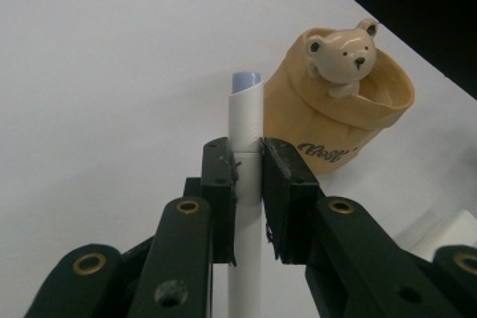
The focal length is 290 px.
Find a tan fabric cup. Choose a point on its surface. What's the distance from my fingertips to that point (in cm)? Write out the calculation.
Where the fingertips would meet: at (242, 163), depth ≈ 11.2 cm
Tan fabric cup: at (327, 124), depth ≈ 16.8 cm
Forward = object depth - fingertip depth = 16.8 - 11.2 = 5.6 cm
Right of the fingertips ≈ 5.5 cm
Down from the fingertips ≈ -2.2 cm
Distance = √(forward² + right² + down²) = √(5.6² + 5.5² + (-2.2)²) = 8.2 cm
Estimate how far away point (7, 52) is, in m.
0.198
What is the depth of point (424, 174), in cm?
26.1
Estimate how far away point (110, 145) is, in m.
0.181
